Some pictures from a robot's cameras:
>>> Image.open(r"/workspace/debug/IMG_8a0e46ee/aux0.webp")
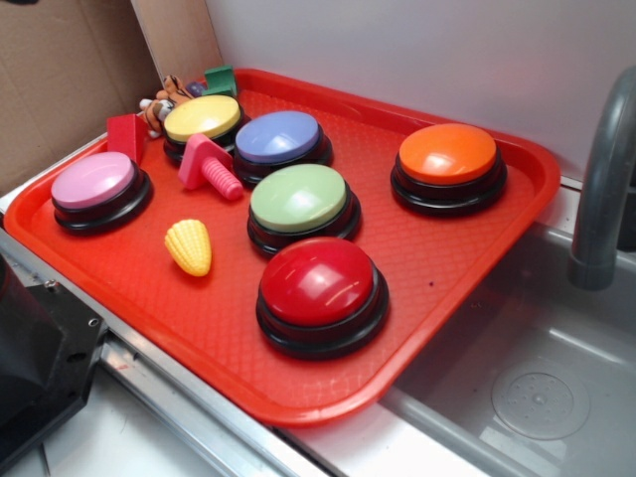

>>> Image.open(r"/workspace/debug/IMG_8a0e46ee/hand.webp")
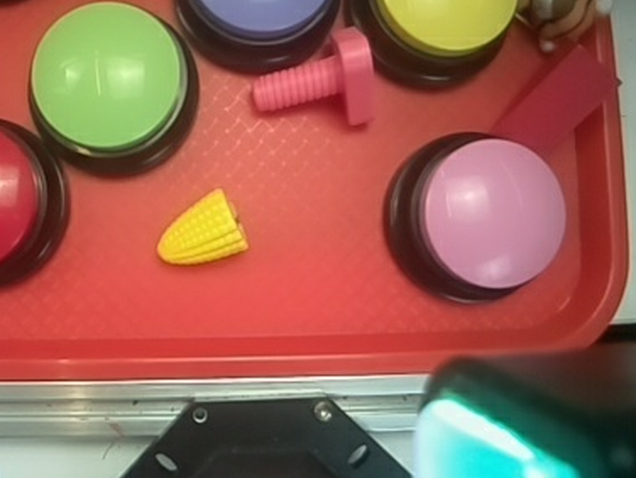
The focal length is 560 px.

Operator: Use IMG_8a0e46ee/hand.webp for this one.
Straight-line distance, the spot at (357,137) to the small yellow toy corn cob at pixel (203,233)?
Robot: About 3.9 inches apart.
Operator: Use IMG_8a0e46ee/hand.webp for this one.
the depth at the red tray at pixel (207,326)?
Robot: It's 11.1 inches away.
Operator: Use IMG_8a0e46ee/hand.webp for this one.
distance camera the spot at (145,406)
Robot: Depth: 10.5 inches.
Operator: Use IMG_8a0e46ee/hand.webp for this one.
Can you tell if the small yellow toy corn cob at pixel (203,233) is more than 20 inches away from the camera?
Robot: No.
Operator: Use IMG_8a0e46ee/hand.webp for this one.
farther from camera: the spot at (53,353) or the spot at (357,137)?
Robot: It's the spot at (357,137).
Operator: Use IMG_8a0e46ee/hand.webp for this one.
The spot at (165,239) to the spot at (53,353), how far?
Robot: roughly 3.2 inches
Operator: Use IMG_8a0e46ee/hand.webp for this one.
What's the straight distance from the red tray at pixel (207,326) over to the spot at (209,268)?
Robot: 1.2 inches
